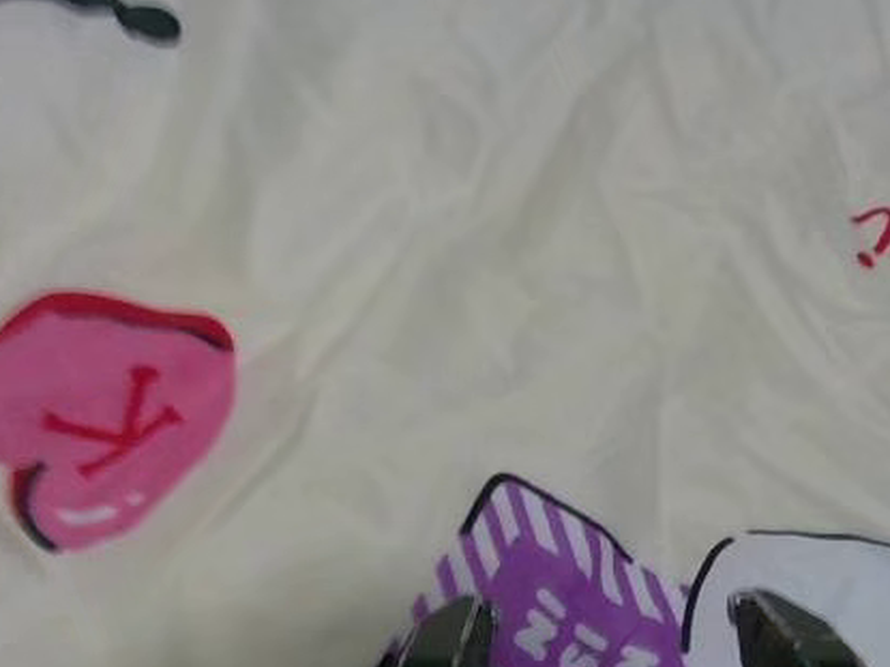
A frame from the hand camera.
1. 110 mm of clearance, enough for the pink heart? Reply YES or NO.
YES
